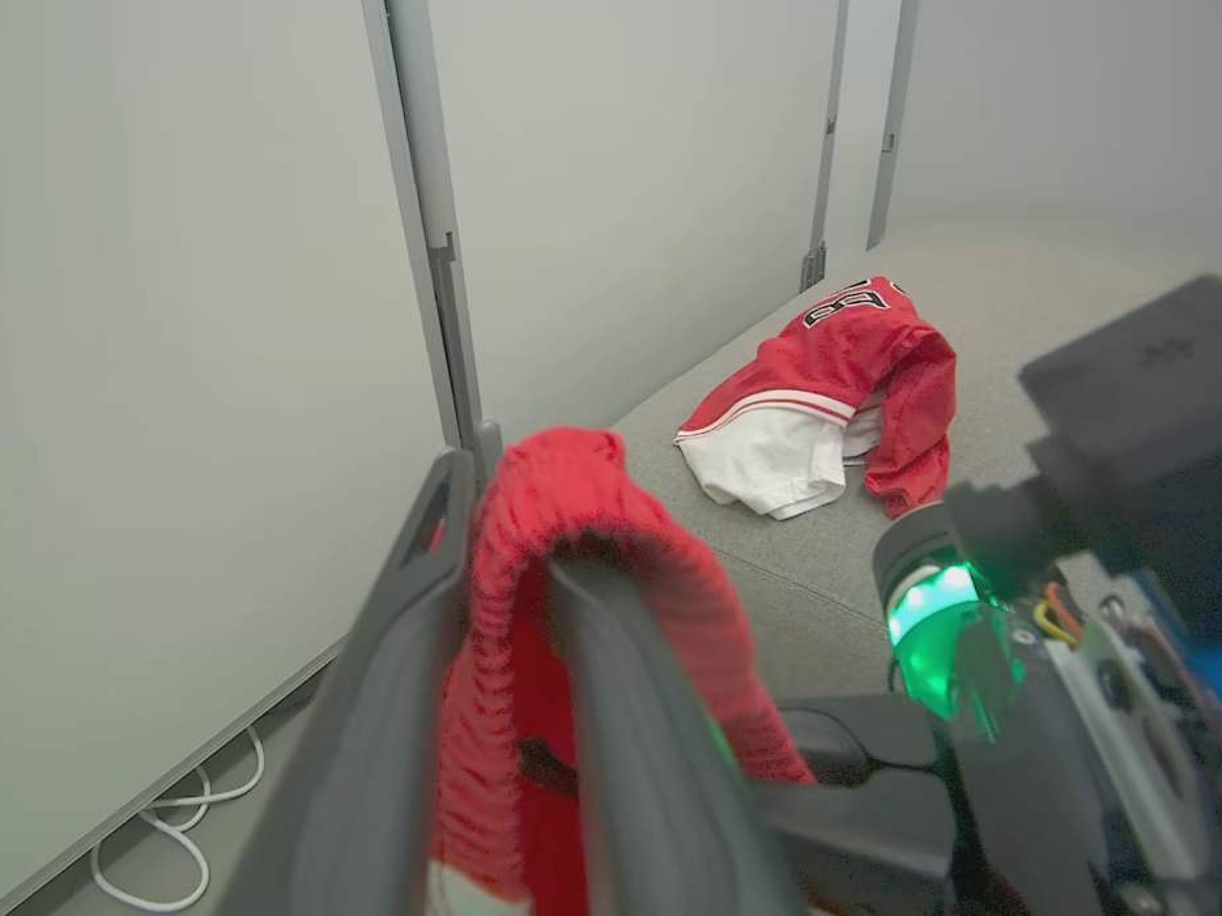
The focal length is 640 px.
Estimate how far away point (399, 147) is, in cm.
65.5
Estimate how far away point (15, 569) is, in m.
0.497
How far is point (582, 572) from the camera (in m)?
0.076
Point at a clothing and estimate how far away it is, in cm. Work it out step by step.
Position in the image: (771, 434)
Opposite edges: (743, 502), (949, 345)
Size in pixels = √((949 − 743)² + (502 − 345)²) = 259 px
Physical size ≈ 17.8 cm
Depth = focal length × physical size / size in pixels = 640 × 17.8 / 259 = 44.0 cm
